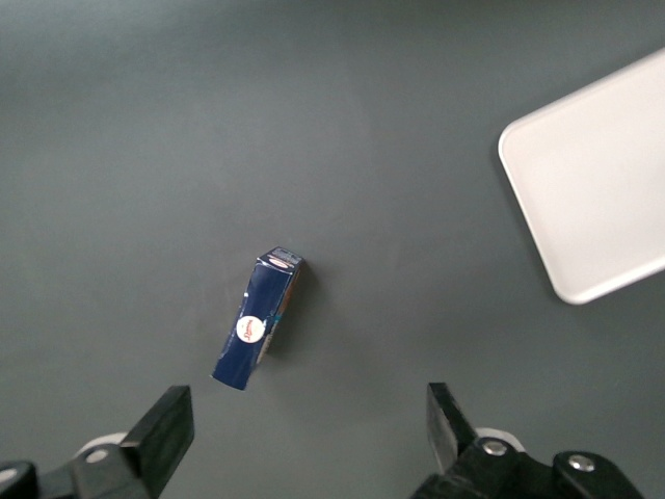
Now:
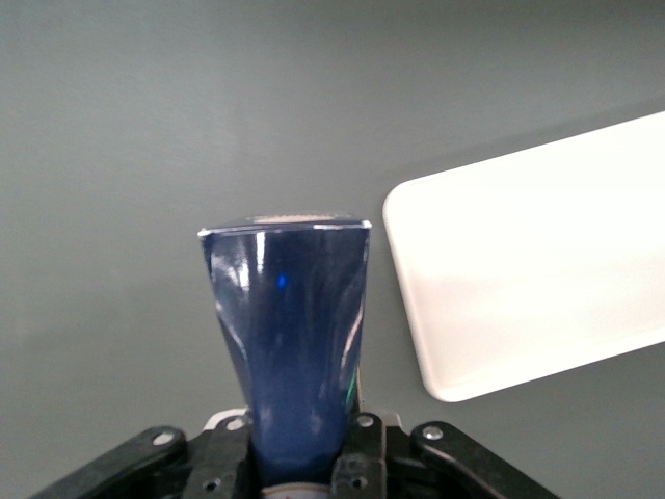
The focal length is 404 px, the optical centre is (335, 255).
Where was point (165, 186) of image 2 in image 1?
[321, 165]
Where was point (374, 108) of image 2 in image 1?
[477, 70]
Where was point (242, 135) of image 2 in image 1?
[375, 113]
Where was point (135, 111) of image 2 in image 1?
[291, 111]
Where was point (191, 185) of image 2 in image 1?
[341, 161]
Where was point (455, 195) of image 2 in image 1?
[557, 128]
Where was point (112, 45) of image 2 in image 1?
[267, 64]
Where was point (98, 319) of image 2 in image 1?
hidden
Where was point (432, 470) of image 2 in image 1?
on the gripper
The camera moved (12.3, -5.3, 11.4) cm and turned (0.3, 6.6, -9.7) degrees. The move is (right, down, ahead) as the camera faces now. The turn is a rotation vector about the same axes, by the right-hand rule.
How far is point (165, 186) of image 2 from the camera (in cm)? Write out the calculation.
In image 1: (321, 165)
Lens distortion: small
Corrected for the turn = (321, 165) rotated by (-0.3, -6.6, 9.7) degrees = (290, 161)
Disparity in x = 290 − 165 = 125 px
Pixels from centre = 290 − 335 = -45 px
Depth = (focal length × move right − pixels from centre × move ahead) / disparity = (404 × 12.3 − (-45) × 11.4) / 125 = (4969.2 − (-513)) / 125 = 5482.2 / 125 = 43.9 cm
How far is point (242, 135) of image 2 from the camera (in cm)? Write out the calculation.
In image 1: (375, 113)
Lens distortion: small
Corrected for the turn = (375, 113) rotated by (-0.3, -6.6, 9.7) degrees = (351, 121)
Disparity in x = 351 − 242 = 109 px
Pixels from centre = 351 − 335 = 16 px
Depth = (focal length × move right − pixels from centre × move ahead) / disparity = (404 × 12.3 − 16 × 11.4) / 109 = (4969.2 − 182.4) / 109 = 4786.8 / 109 = 43.9 cm
